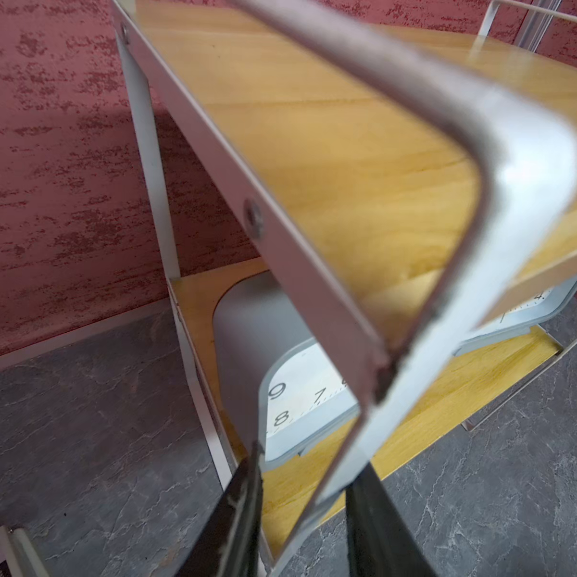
1. Determine whether the clock @ <289, 401> is within 12 cm of the end-effector fingertips. Reply YES or NO.
YES.
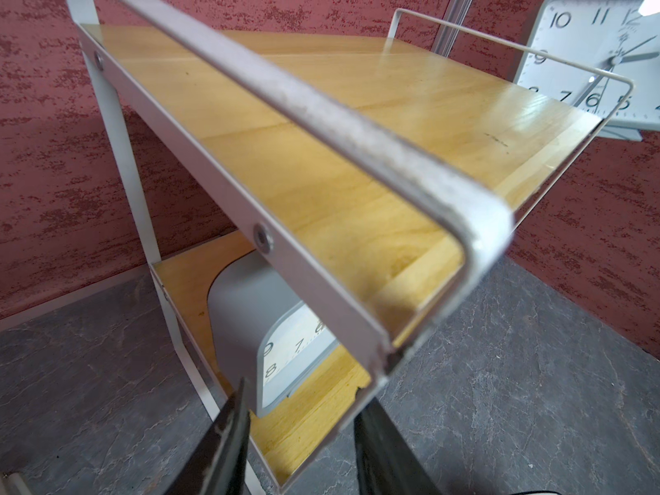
2. Determine whether the clock @ <274, 341> is within 9 cm of the end-effector fingertips. Reply YES or NO.
YES.
